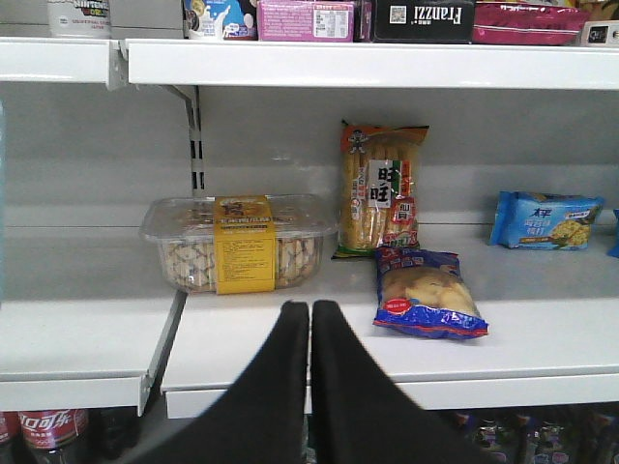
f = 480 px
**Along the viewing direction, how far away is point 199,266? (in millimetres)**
587

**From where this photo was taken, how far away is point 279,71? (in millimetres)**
347

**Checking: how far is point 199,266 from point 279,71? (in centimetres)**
31.2

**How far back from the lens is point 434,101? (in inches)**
29.4

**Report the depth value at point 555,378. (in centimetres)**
47.7

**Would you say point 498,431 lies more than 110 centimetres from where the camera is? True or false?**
false

